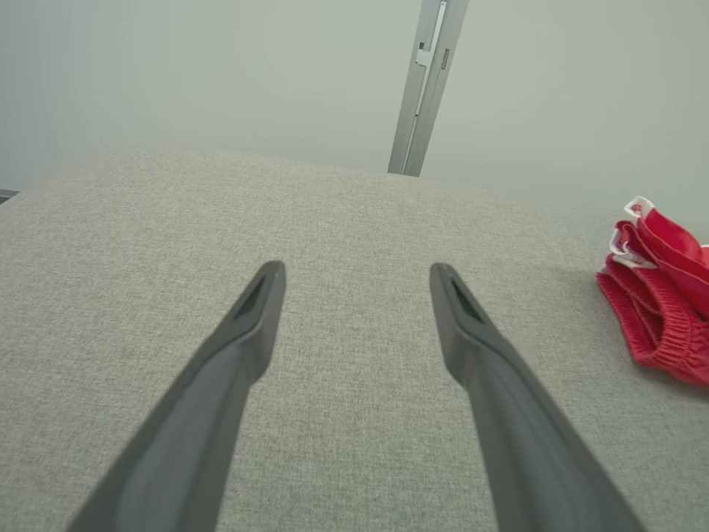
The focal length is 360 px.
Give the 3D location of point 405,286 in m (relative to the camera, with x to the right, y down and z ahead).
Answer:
(0.039, 0.015, 0.274)

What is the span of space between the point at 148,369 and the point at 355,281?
0.473 feet

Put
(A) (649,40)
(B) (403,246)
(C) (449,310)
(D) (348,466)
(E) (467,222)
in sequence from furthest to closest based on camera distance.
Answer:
(A) (649,40) → (E) (467,222) → (B) (403,246) → (D) (348,466) → (C) (449,310)

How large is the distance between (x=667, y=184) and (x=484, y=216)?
0.695 metres

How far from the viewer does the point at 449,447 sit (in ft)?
0.625

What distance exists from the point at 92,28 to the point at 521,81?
81.5cm

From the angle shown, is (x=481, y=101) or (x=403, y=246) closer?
(x=403, y=246)

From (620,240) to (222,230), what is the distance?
0.314 m

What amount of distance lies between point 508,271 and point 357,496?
21.6 centimetres

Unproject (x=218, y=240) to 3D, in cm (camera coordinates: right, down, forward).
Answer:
(-10.9, -2.1, 28.7)

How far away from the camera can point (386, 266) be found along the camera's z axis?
290 millimetres

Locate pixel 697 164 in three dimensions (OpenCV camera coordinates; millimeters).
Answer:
(746, -220, 757)

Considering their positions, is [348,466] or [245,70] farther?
[245,70]

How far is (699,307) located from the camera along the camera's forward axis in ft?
0.748

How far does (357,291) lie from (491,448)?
0.197 meters

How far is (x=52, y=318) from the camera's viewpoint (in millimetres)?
211

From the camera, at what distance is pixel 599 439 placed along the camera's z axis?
8.07 inches

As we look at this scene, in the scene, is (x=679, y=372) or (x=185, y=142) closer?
(x=679, y=372)

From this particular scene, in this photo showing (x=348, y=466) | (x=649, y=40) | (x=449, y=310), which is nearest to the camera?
(x=449, y=310)

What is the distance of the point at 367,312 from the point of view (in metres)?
0.249

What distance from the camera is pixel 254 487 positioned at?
0.164m

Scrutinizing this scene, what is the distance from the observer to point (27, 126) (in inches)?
28.90

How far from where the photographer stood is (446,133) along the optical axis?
0.733 metres
